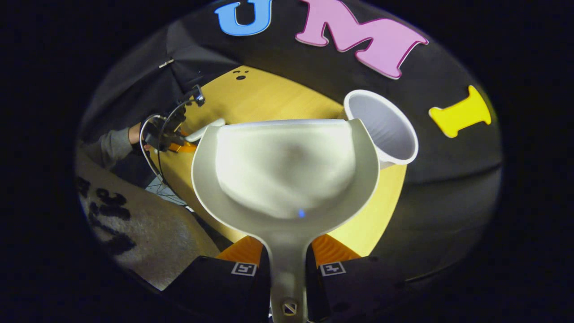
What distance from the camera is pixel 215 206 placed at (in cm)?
12.6

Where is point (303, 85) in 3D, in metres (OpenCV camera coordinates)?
(0.084, -0.473, 0.642)

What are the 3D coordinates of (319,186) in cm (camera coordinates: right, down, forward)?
(3.7, 2.8, 16.0)

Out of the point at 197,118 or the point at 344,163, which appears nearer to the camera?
the point at 344,163

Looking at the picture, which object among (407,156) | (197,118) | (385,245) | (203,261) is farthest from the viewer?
(197,118)

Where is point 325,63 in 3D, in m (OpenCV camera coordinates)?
(0.144, -0.435, 0.401)

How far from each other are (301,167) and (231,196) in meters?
0.092

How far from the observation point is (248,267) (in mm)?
64

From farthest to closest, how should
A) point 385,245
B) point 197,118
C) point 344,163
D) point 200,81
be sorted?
point 200,81, point 197,118, point 385,245, point 344,163

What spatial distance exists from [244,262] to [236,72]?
100.8cm

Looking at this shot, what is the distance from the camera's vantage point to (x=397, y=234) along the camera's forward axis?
356 mm

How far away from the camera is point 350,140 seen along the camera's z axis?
0.562ft

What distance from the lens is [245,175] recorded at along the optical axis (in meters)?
0.168

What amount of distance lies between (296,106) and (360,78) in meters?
0.313

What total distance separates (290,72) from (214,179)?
702mm

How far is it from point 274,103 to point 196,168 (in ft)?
1.796

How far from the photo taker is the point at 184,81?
0.601 meters

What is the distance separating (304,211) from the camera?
149 millimetres

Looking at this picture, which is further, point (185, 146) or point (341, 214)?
point (185, 146)

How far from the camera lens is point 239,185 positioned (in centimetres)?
16.3

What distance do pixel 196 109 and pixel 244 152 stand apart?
62.0 cm

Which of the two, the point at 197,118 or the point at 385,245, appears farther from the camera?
the point at 197,118

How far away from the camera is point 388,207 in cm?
44.4
